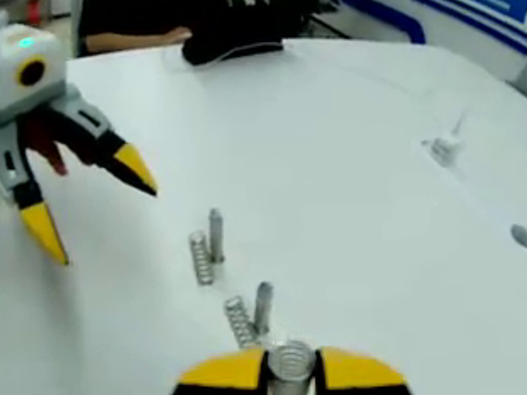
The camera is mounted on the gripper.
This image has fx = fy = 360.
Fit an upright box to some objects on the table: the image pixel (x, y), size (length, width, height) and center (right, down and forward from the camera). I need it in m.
- metal pin: [265, 292], [0.011, 0.010, 0.058], [-0.002, 0.085, 0.251] m
- metal pin: [216, 221], [0.012, 0.006, 0.055], [-0.041, 0.037, 0.302] m

